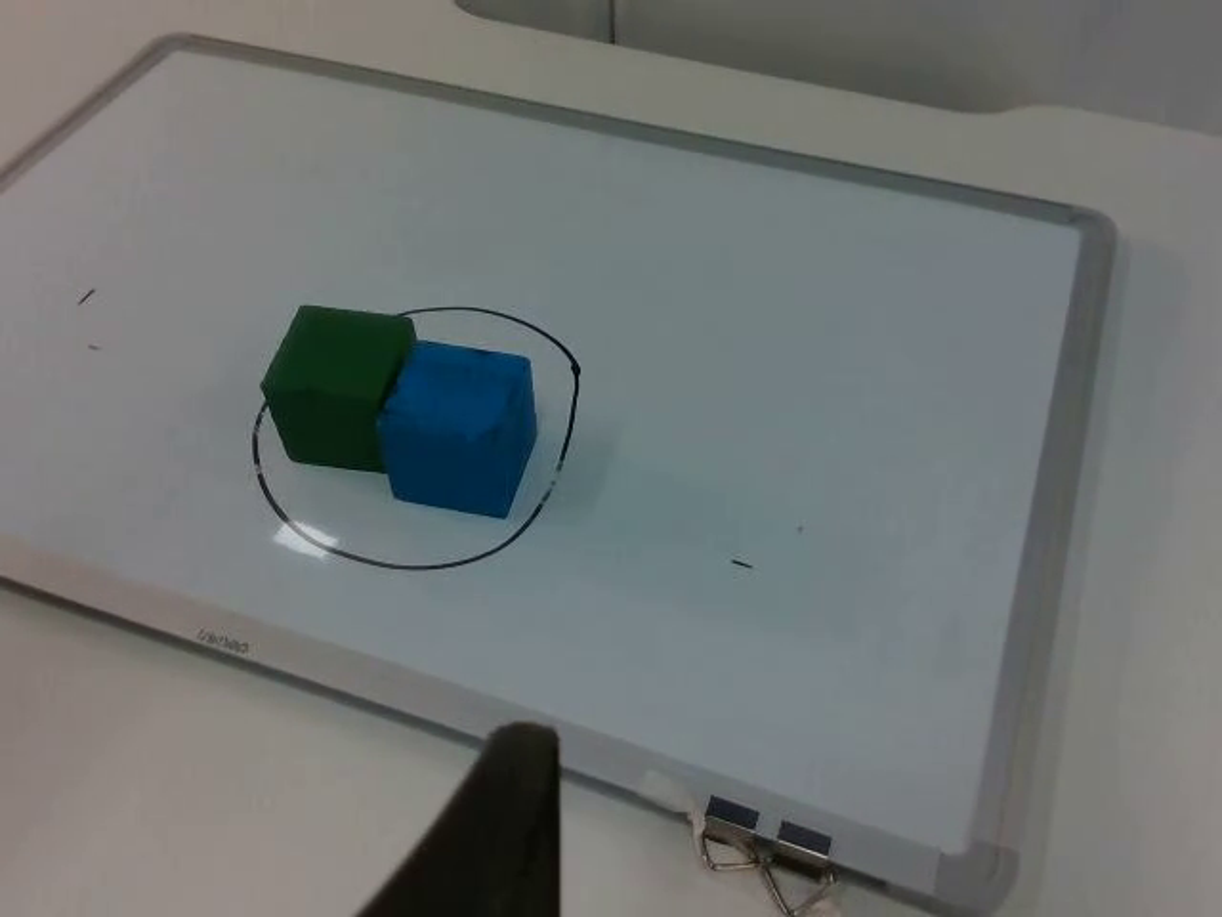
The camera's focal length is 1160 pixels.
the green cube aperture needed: 5 centimetres
